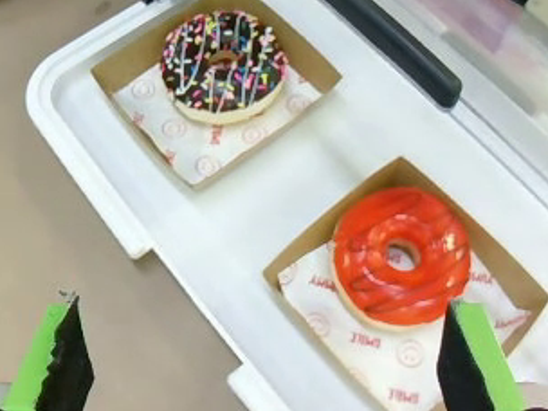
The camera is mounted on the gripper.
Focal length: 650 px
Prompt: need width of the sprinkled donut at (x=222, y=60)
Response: Probably around 3.5 inches.

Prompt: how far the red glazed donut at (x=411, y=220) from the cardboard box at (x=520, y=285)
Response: About 3.5 inches apart.

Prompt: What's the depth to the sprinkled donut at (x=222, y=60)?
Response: 18.8 inches or so.

